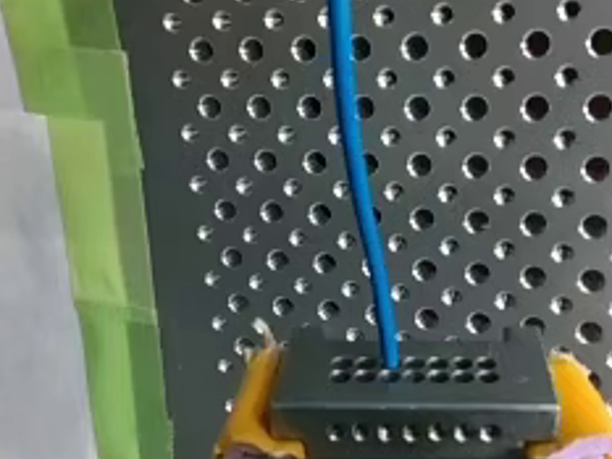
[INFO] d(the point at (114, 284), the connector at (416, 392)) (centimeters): 25.0
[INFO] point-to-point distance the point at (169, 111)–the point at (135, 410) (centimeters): 14.3
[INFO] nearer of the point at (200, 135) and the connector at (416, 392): connector at (416, 392)
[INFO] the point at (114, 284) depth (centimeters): 34.9
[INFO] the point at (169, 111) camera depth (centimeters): 30.8
